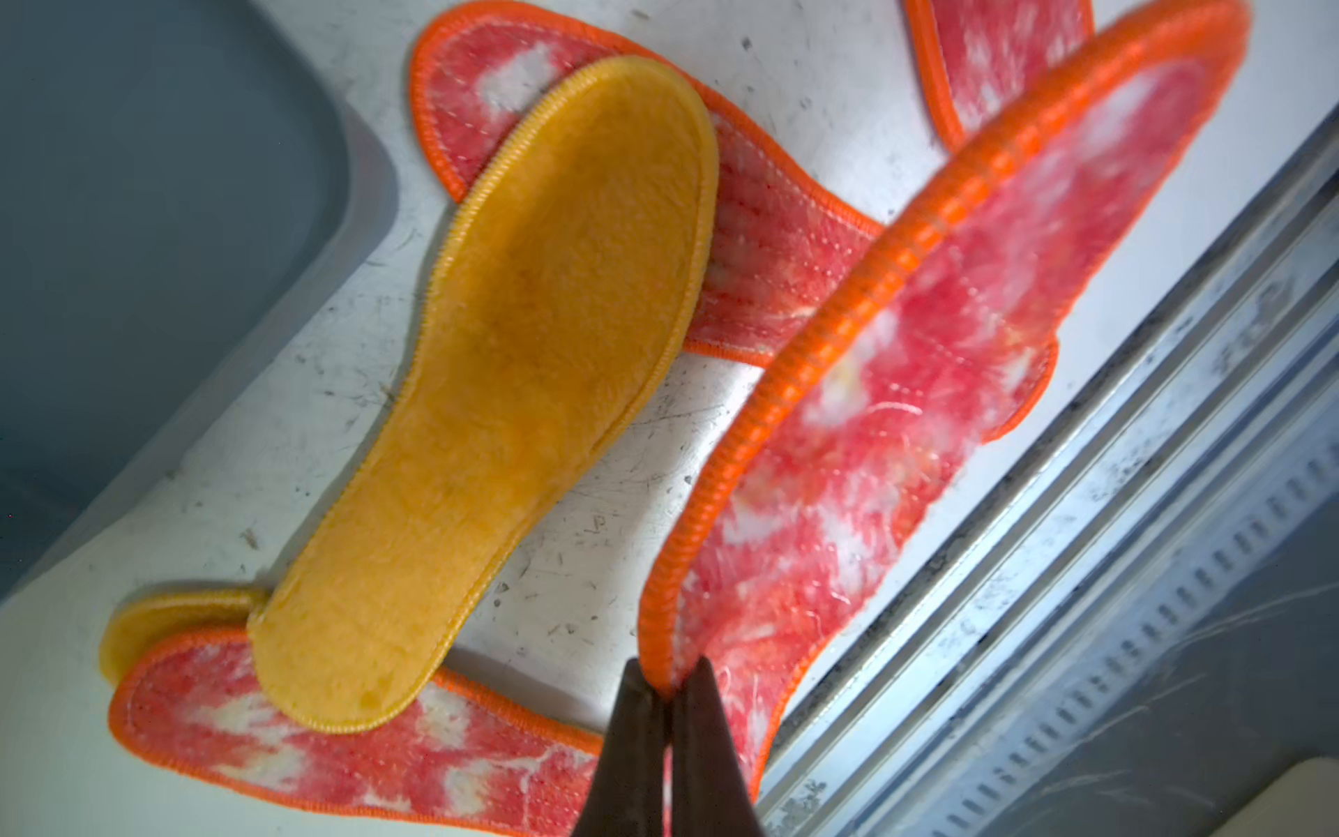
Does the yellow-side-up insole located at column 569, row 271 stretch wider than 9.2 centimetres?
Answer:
No.
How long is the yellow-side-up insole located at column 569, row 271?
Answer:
Roughly 23.9 centimetres.
